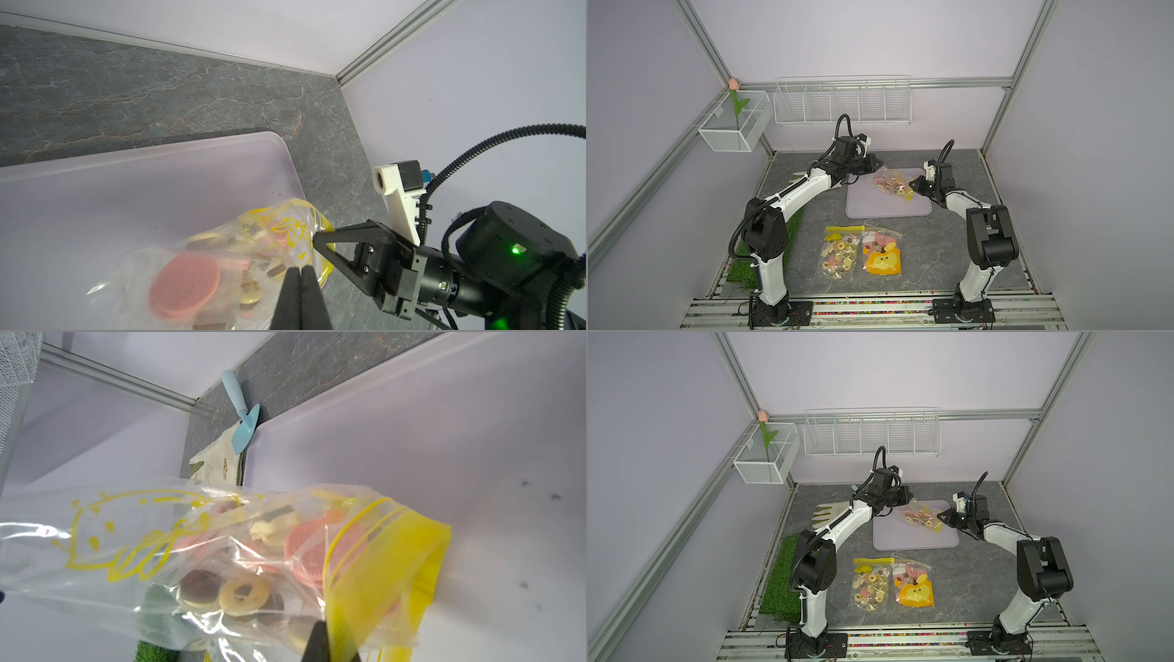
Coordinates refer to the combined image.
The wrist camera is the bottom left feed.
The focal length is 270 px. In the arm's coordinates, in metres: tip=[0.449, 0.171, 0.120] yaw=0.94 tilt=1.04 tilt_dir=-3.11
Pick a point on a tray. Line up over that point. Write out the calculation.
Tray: at (522, 419)
Spot straight below the gripper: (450, 610)
Error right in the picture ≈ 0.053 m
Error up in the picture ≈ 0.099 m
Picture right, in the arm's axes = (cos(yaw), sin(yaw)) = (cos(0.94), sin(0.94)) = (0.590, 0.808)
Picture up, in the arm's axes = (-sin(yaw), cos(yaw)) = (-0.808, 0.590)
Move = error right × picture right + error up × picture up = 0.053 × (0.590, 0.808) + 0.099 × (-0.808, 0.590) = (-0.049, 0.101) m
Target = tip + move = (0.449, 0.171) + (-0.049, 0.101) = (0.400, 0.272) m
Length of the move = √((-0.049)² + 0.101²) = 0.112 m
Already lined up (within 0.02 m)? 0.112 ≥ 0.02, so no
